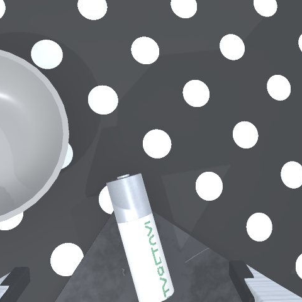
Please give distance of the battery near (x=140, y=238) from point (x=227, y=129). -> 9.5 centimetres
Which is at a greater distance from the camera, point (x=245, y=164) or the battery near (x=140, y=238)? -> Point (x=245, y=164)
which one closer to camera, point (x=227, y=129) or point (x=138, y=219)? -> Point (x=138, y=219)
